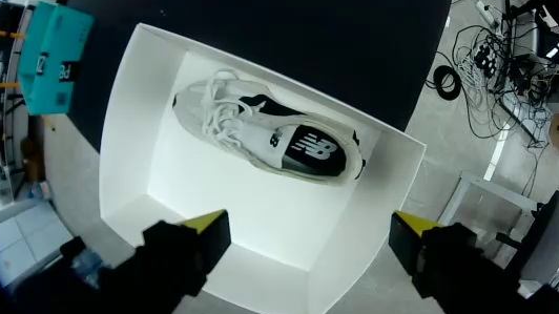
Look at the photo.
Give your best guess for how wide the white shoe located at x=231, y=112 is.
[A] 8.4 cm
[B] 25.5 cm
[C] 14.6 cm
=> [A]
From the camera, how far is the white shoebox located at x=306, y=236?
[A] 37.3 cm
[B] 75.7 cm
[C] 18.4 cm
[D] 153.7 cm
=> [A]
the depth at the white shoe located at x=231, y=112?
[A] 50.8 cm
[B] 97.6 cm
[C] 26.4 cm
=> [C]
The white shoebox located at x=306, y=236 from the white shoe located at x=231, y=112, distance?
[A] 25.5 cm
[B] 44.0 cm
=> [A]
